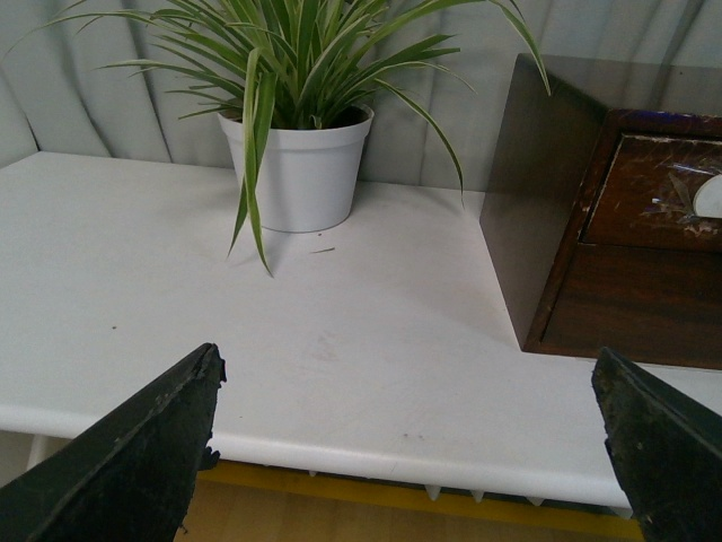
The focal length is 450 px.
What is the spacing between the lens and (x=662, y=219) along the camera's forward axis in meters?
0.328

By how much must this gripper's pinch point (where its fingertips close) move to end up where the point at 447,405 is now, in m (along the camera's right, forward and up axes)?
(0.058, 0.253, -0.083)

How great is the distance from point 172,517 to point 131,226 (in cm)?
56.9

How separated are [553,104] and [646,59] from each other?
0.319 metres

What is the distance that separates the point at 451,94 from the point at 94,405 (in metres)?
0.557

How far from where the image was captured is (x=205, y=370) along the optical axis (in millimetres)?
89

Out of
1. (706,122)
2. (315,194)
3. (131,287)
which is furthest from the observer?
(315,194)

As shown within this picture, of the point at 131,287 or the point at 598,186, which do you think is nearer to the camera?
the point at 598,186

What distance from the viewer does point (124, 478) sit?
6.6 cm

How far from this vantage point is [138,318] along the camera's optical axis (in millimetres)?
429

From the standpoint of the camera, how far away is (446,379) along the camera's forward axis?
0.378 m

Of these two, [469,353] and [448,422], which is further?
[469,353]

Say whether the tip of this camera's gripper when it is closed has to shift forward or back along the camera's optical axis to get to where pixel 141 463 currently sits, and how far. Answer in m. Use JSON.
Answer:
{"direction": "back", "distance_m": 0.032}

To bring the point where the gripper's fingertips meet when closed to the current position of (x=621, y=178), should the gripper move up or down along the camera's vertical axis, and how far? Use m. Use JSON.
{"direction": "up", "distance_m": 0.088}

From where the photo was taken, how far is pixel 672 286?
1.163 feet

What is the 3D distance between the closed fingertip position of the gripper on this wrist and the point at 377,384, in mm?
277

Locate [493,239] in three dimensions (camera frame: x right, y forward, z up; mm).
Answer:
(162, 549, 46)

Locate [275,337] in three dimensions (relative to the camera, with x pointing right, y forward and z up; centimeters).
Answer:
(-7.8, 41.4, -5.5)

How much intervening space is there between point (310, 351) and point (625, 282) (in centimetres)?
26.6

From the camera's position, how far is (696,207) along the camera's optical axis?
32.2cm

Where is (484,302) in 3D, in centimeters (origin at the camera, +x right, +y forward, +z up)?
(13.0, 47.2, -2.6)

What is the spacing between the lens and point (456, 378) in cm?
37.9

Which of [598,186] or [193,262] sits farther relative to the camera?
[193,262]

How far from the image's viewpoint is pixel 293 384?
36.6 cm

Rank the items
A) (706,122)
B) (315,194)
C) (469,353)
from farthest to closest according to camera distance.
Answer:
(315,194) > (469,353) > (706,122)

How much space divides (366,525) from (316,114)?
91.3 centimetres

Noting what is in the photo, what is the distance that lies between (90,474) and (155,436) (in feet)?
0.039
